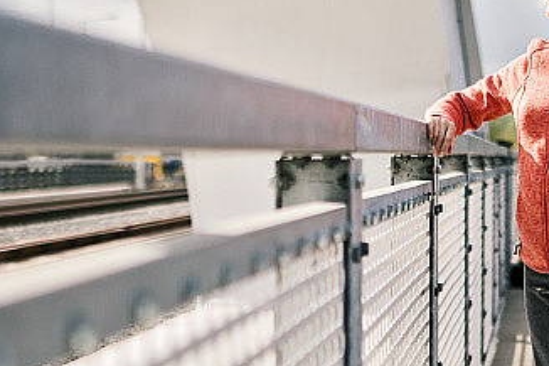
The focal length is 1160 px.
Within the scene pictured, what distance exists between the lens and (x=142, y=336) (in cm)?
92

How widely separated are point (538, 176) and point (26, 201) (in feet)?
115

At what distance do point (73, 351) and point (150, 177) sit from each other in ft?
188

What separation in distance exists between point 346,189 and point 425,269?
5.46ft

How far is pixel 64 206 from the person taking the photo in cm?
3339

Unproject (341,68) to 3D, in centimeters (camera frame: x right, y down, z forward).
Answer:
(87, -148, 1519)

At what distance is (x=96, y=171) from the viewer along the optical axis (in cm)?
5620

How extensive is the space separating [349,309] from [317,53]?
1361 cm

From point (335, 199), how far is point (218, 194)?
12.0 m

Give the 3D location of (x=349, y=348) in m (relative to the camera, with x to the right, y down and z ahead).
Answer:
(0.12, 0.27, 1.91)

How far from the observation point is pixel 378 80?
14997 millimetres

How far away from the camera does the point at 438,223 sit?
3.83 metres

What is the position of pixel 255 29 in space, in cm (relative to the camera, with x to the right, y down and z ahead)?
(-24, -197, 1524)

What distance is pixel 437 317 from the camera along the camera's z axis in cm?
372

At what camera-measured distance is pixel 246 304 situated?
1.21 metres

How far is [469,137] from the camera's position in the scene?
4539mm

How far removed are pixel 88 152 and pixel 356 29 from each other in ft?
46.1

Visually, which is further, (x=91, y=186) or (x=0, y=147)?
(x=91, y=186)

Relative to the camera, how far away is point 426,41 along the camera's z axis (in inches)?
569
